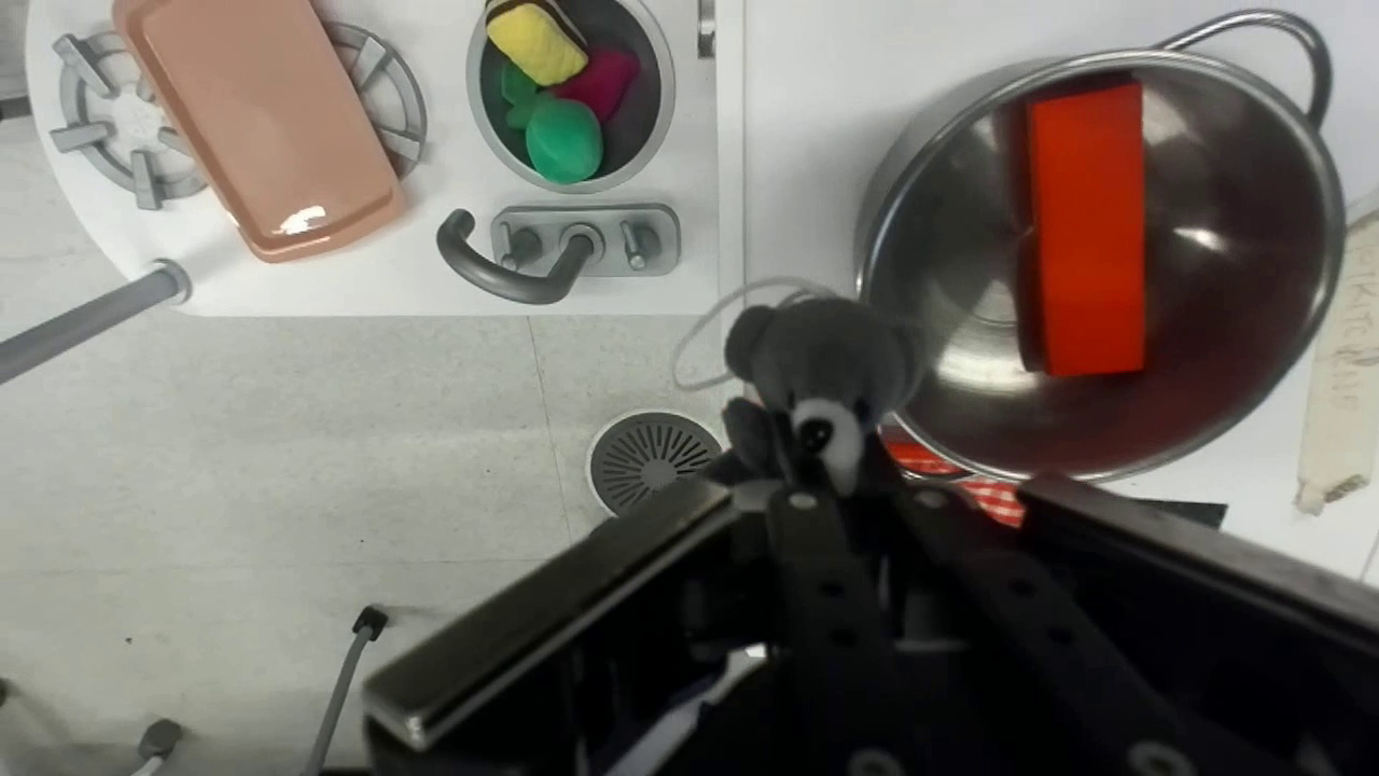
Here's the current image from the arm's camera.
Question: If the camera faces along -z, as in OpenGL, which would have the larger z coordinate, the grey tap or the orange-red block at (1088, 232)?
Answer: the orange-red block

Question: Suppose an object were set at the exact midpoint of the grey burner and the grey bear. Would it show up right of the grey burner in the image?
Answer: yes

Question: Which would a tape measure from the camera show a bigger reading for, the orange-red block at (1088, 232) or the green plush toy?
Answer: the green plush toy

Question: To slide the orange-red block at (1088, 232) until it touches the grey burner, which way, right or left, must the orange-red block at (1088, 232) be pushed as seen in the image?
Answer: left

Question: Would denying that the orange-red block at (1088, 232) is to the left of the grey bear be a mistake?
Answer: no

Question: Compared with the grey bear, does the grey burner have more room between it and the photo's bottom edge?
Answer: yes

